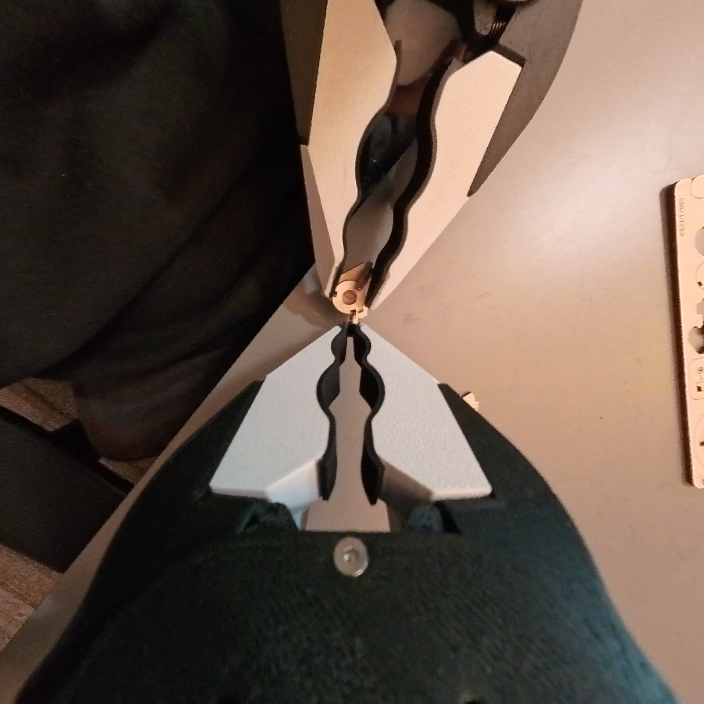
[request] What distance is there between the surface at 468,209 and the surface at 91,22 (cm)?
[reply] 17.2 cm
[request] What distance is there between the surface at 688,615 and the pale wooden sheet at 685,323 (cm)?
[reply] 19.9 cm
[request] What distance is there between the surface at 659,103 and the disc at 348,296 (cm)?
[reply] 20.2 cm
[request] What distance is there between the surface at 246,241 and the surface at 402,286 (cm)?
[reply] 9.1 cm
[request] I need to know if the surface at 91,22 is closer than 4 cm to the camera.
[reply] No
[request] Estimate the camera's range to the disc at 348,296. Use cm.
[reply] 15.5 cm
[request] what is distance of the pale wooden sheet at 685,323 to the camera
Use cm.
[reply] 17.3 cm
